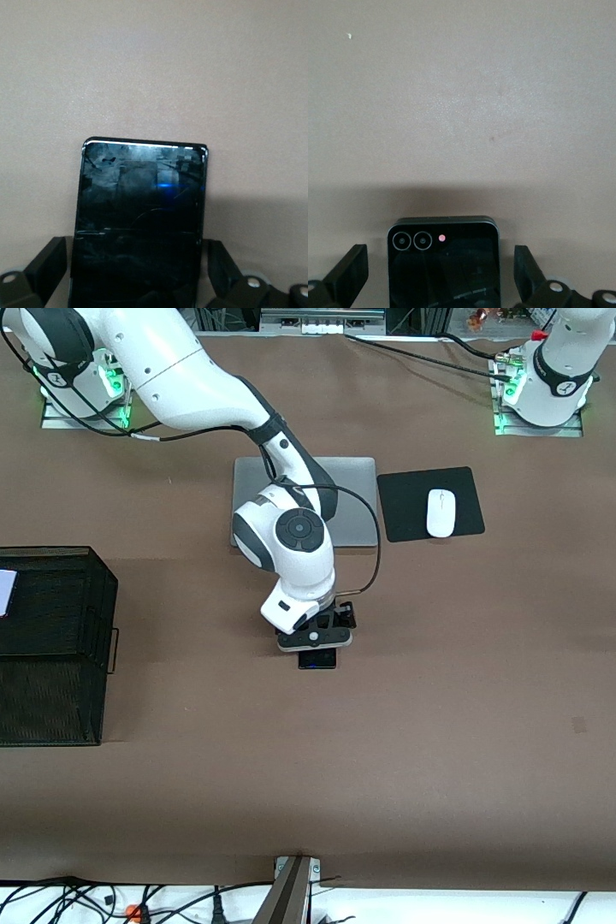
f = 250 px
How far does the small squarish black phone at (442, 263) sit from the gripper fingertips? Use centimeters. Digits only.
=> 1.0
